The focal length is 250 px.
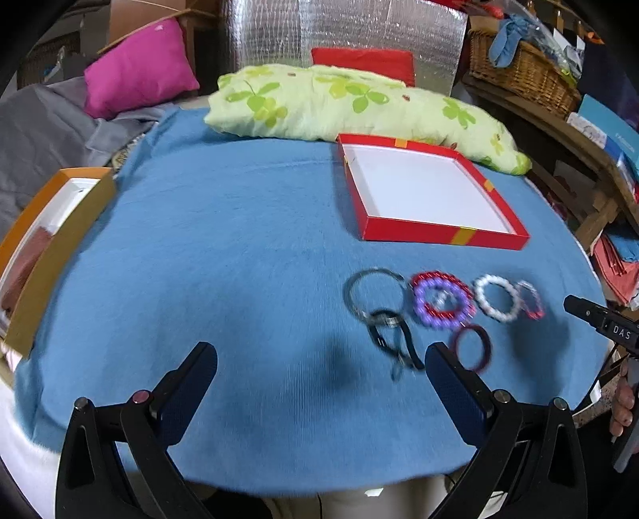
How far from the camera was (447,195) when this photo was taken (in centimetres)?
33.3

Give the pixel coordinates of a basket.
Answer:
[523, 76]

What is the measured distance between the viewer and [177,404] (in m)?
0.07

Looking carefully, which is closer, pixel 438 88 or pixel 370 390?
pixel 370 390

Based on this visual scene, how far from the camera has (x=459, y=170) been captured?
1.331 ft

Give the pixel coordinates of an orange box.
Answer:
(48, 248)

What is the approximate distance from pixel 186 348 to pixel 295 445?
122mm

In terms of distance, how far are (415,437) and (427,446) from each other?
1.7 cm

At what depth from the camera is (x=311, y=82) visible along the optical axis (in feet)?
1.27

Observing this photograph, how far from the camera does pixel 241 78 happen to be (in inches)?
15.92

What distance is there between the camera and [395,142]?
414 mm

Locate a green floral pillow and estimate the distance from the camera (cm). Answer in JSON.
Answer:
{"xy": [340, 104], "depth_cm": 39.2}

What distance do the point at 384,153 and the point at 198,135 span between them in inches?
16.04

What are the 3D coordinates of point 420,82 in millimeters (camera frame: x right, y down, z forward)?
(436, -828, 748)

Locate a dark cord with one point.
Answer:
[412,347]

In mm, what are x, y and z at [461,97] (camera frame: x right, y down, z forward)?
(683, -848, 794)

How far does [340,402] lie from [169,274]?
0.21 meters

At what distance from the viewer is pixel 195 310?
0.21 m

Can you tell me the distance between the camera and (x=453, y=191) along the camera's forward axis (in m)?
0.34

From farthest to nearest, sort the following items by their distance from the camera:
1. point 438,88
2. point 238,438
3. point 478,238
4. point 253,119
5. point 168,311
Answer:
point 438,88 → point 253,119 → point 478,238 → point 168,311 → point 238,438

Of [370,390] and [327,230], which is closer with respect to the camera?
[370,390]
